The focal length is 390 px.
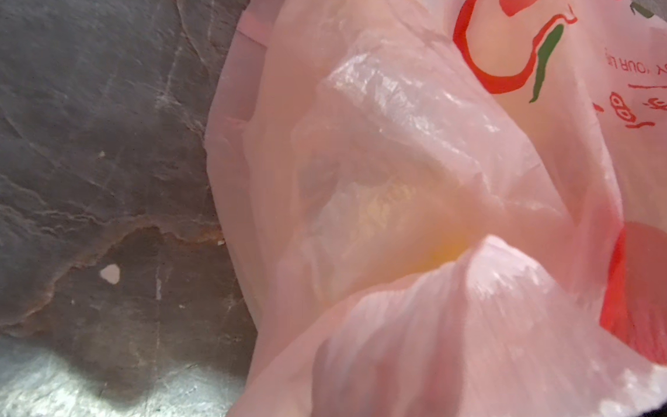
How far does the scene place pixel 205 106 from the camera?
150 millimetres

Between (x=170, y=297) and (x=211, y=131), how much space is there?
6.0 cm

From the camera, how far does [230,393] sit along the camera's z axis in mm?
172

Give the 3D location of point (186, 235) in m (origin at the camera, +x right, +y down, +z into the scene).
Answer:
(-0.055, 0.009, 0.153)

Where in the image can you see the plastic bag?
(395, 178)

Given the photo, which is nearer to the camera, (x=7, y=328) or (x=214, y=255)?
(x=7, y=328)

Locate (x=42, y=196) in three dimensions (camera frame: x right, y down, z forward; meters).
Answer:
(-0.091, -0.004, 0.127)

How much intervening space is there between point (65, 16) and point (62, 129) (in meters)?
0.034

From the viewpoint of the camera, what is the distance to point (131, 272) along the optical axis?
0.144 m

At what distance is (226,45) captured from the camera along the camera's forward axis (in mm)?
151

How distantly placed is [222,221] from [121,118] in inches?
1.98

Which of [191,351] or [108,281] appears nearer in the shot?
[108,281]

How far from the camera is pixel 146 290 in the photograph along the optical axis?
14.8cm

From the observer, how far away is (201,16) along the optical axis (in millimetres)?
144

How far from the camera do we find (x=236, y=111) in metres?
0.154

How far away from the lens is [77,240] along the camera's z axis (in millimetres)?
134

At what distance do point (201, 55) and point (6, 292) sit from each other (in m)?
0.094
